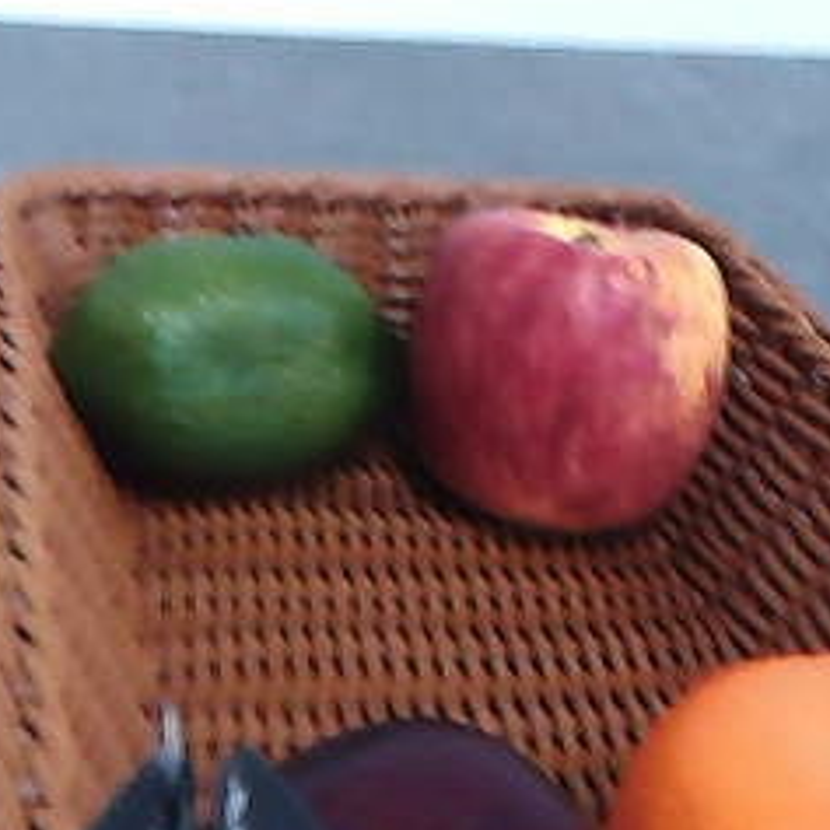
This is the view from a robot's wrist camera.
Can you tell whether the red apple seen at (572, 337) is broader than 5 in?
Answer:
No
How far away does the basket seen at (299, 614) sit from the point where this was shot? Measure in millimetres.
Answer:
340 mm
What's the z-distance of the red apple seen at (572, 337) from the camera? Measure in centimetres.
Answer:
33.6 cm
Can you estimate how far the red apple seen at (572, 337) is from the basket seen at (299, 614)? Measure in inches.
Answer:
3.2 in
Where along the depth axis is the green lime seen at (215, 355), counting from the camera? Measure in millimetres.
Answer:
346 mm
